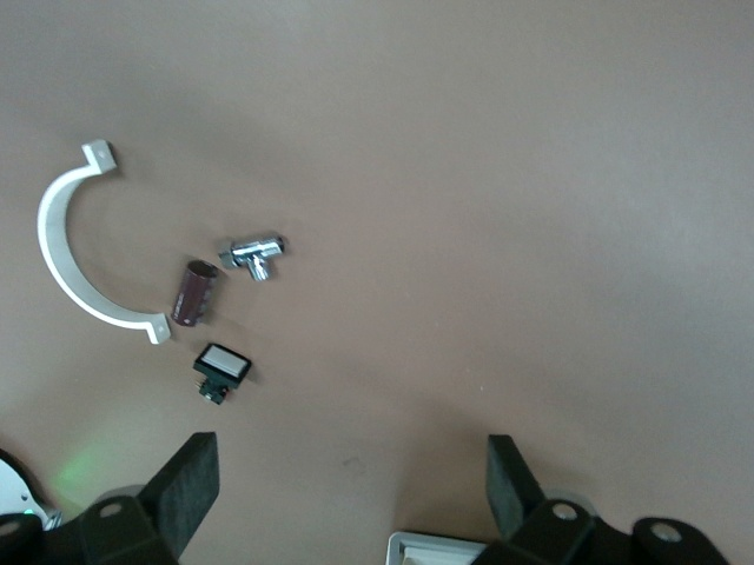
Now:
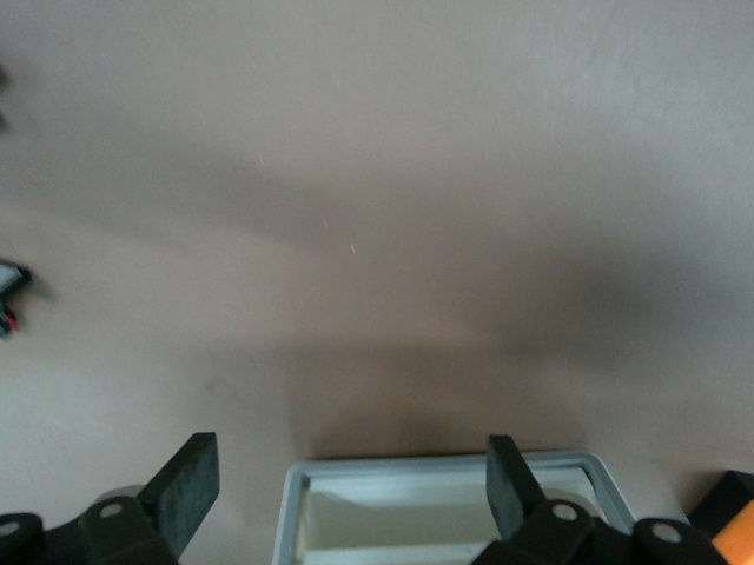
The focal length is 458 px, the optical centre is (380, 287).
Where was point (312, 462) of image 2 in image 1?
[408, 533]
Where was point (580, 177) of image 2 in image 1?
[648, 369]
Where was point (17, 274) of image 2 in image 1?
[245, 364]
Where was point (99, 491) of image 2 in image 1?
[230, 525]
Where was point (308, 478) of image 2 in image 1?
[403, 546]
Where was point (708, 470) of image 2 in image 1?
out of view
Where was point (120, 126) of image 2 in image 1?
[350, 289]
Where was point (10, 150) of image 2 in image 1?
[273, 290]
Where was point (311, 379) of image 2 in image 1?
[424, 470]
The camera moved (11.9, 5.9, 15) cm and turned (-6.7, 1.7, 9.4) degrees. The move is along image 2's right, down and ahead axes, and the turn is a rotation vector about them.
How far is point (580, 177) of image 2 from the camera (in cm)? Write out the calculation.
In image 1: (648, 369)
Lens distortion: small
Without the rotation = (648, 369) rotated by (6.7, -1.7, -9.4) degrees = (633, 272)
Shift in y = 272 - 177 = 95 px
Pixels from centre = 272 - 287 = -15 px
Depth = (focal length * move down - pixels from centre * move ahead) / shift = (458 * 5.9 - (-15) * 15) / 95 = (2702.2 - (-225)) / 95 = 2927.2 / 95 = 30.8 cm
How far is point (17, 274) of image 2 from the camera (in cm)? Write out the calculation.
In image 1: (245, 364)
Lens distortion: small
Without the rotation = (245, 364) rotated by (6.7, -1.7, -9.4) degrees = (242, 332)
Shift in x = 242 - 17 = 225 px
Pixels from centre = 242 - 380 = -138 px
Depth = (focal length * move right - pixels from centre * move ahead) / shift = (458 * 11.9 - (-138) * 15) / 225 = (5450.2 - (-2070)) / 225 = 7520.2 / 225 = 33.4 cm
